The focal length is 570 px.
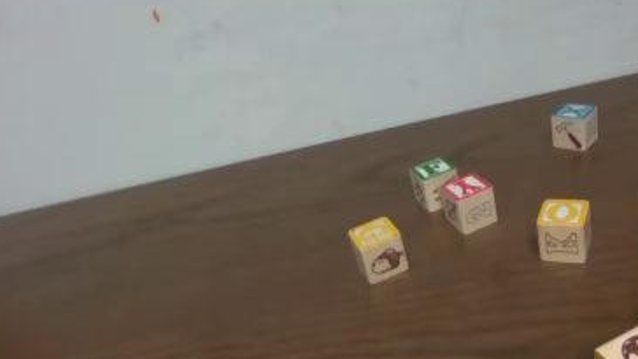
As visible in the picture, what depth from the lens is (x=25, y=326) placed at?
19.03 inches

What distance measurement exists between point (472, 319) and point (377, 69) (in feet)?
1.071

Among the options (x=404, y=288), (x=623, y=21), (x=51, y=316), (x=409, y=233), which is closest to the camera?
(x=404, y=288)

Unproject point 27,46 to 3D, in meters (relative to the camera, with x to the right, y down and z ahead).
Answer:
(-0.280, -0.129, 0.605)

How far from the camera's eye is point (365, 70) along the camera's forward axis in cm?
59.2

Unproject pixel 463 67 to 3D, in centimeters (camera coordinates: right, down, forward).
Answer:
(15.1, -11.6, 58.2)

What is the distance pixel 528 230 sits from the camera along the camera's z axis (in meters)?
0.391

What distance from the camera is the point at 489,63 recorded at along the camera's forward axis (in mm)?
579

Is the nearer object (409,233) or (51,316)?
(409,233)

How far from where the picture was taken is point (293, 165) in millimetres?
606

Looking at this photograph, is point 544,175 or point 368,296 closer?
point 368,296

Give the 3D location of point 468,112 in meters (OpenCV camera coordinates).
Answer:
(0.161, -0.072, 0.599)

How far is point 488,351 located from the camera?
308 mm

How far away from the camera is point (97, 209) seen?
2.155 ft

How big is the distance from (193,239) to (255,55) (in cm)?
19.5

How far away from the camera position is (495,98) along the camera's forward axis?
1.953 ft

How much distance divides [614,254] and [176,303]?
1.044 feet

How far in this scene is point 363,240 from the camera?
0.388 metres

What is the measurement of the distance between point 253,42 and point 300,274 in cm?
26.3

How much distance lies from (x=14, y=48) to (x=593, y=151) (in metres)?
0.555

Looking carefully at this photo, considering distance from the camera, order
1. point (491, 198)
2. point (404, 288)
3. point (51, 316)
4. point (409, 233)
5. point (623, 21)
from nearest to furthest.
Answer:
point (404, 288), point (491, 198), point (409, 233), point (51, 316), point (623, 21)

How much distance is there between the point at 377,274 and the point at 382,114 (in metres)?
0.260
